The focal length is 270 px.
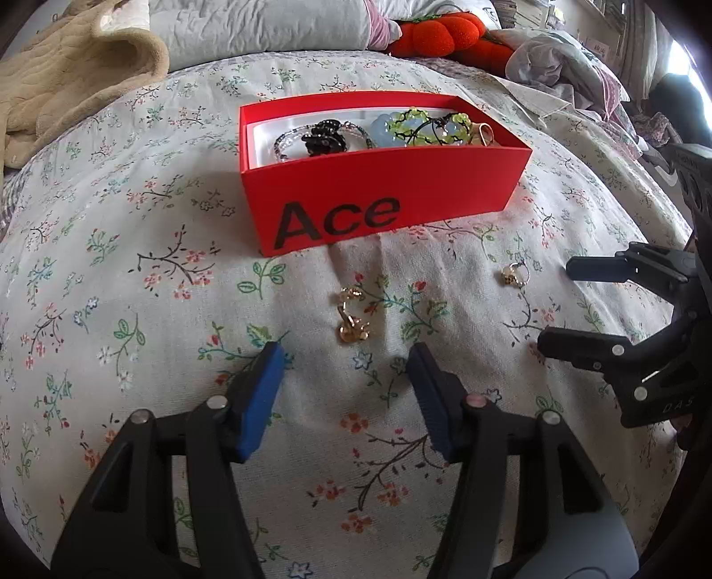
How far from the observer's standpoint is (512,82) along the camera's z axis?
1.245ft

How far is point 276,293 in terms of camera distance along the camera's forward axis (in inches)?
5.27

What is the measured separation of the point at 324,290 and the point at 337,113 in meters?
0.126

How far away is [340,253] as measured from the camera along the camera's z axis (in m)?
0.151

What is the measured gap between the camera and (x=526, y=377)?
0.104 metres

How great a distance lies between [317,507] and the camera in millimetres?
75

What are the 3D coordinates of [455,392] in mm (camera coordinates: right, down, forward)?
(36, 36, 79)

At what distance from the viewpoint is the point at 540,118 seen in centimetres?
35.8

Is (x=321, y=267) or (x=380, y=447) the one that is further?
(x=321, y=267)

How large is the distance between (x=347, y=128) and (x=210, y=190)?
105mm

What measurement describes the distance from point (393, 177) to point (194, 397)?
13.9 cm

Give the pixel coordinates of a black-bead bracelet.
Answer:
(321,138)

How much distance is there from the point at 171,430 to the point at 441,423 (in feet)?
0.269

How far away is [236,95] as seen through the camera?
0.295m

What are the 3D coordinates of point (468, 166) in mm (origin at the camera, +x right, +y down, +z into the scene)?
(70, -64, 133)

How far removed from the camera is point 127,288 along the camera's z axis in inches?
4.70

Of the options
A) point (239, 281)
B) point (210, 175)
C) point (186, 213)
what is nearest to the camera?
point (239, 281)

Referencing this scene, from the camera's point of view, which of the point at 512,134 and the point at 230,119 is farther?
the point at 230,119
